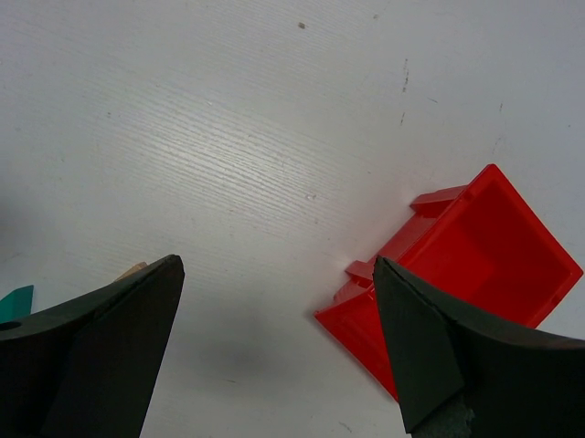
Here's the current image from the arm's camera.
The side of the gripper that the red bin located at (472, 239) is on is the right.
Measured sideways from the fingers, the position of the teal block is 20.4 cm to the left.
